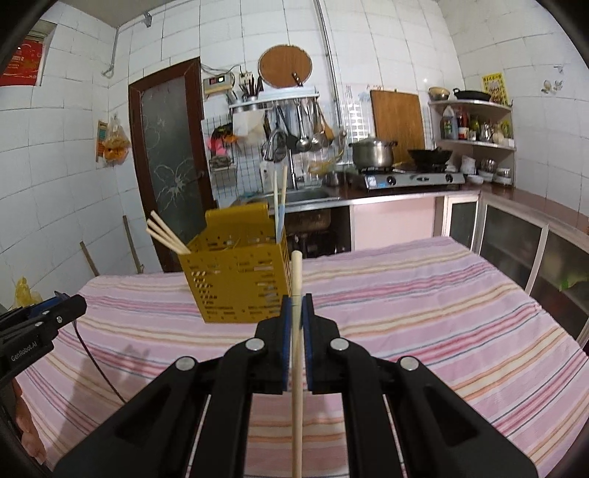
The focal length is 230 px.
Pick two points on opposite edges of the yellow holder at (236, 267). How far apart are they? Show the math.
Physical size ≈ 18.2 cm
Edges: (226, 208), (244, 322)
Apparent size = √((244 − 226)² + (322 − 208)²) = 115 px
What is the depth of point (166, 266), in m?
1.729
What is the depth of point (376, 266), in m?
0.424
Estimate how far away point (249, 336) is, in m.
0.304
